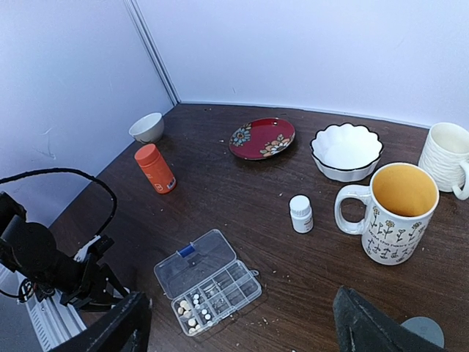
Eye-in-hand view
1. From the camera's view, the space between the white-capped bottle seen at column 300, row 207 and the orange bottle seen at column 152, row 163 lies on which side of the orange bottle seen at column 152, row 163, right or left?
right
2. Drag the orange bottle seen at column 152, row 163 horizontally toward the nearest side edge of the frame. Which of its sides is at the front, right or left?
left
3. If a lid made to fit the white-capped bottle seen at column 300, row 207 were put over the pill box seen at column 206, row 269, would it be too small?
yes
